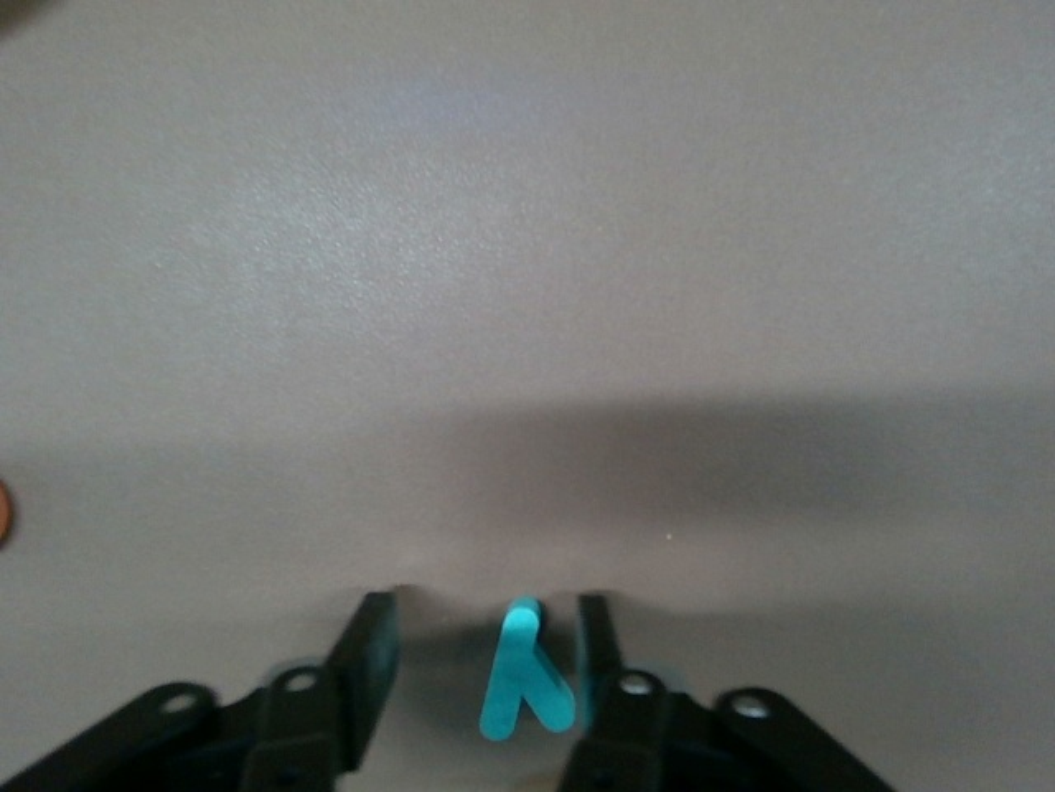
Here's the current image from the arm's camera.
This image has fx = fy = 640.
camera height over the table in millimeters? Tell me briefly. The lens's height over the table is 156 mm.
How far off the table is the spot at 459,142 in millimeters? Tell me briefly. Measured up from the table, the spot at 459,142 is at 0 mm.
